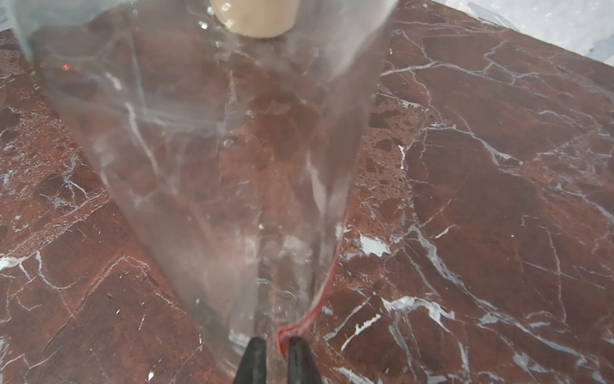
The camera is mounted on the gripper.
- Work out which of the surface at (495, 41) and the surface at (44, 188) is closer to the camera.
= surface at (44, 188)
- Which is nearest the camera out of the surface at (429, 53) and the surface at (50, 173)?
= surface at (50, 173)
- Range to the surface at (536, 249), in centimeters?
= 24.1
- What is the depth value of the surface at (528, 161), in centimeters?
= 29.2
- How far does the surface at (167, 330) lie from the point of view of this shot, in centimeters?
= 19.1
